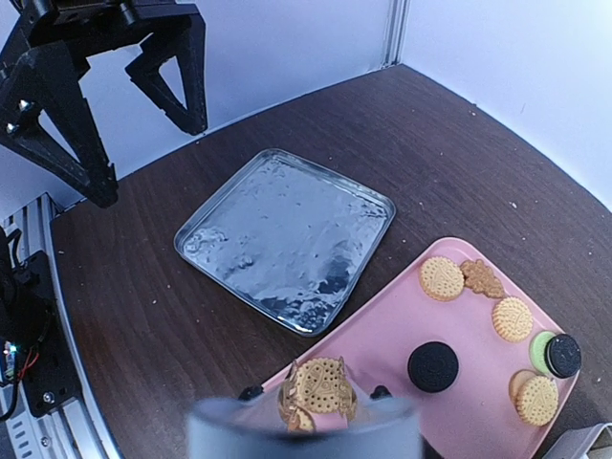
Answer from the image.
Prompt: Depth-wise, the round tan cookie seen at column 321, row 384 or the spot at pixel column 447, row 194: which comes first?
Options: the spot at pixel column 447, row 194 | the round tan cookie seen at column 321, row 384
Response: the round tan cookie seen at column 321, row 384

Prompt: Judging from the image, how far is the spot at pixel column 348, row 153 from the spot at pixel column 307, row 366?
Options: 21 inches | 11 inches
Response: 11 inches

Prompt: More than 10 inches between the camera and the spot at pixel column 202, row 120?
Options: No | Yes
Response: No

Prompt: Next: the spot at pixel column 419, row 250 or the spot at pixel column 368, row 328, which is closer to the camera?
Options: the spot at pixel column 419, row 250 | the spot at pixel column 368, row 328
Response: the spot at pixel column 368, row 328

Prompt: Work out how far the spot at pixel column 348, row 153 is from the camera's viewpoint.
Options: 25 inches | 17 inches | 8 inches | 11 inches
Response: 17 inches

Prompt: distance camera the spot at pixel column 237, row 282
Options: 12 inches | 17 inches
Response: 12 inches

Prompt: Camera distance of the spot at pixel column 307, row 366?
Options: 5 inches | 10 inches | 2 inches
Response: 10 inches

